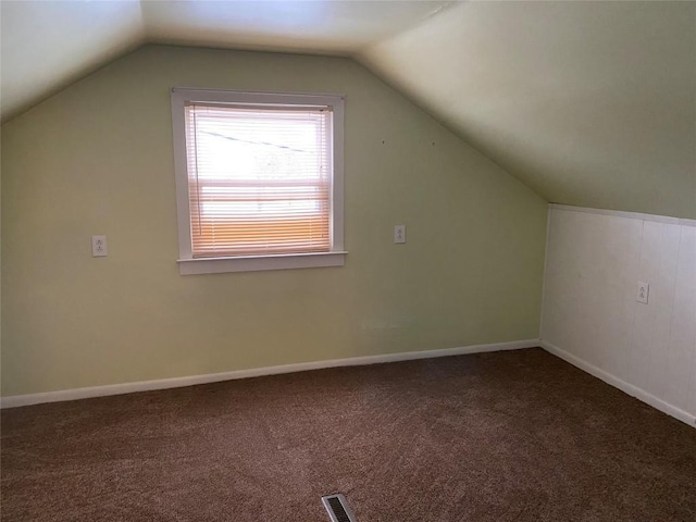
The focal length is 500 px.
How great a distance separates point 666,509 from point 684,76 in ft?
5.47

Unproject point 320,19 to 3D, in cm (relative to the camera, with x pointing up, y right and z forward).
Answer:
(109, -12, 226)

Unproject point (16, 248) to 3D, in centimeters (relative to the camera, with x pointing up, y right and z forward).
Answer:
(7, -181, 275)

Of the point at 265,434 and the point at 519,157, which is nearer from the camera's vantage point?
the point at 265,434

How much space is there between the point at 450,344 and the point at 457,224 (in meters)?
0.88

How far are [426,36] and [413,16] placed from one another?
0.64ft

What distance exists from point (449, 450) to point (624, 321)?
4.78 feet

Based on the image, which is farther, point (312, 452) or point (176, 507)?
point (312, 452)

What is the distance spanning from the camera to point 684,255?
2.68m

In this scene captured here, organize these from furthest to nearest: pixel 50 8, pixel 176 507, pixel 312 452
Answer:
pixel 312 452
pixel 176 507
pixel 50 8

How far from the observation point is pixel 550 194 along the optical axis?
3.52 meters

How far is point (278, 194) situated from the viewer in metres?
3.14

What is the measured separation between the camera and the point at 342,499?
2.10 metres

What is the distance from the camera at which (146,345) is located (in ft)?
10.1

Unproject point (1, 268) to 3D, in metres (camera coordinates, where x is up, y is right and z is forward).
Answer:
(-0.04, -1.89, 2.75)

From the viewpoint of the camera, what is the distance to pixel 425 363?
354 cm

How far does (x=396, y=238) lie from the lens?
343 centimetres

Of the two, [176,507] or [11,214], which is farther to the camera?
[11,214]

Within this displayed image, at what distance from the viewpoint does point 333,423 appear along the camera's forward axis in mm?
2719

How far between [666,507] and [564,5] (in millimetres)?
1971

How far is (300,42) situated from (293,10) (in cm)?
64

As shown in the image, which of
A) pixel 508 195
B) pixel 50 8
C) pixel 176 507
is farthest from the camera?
pixel 508 195

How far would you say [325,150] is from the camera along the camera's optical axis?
10.5 feet
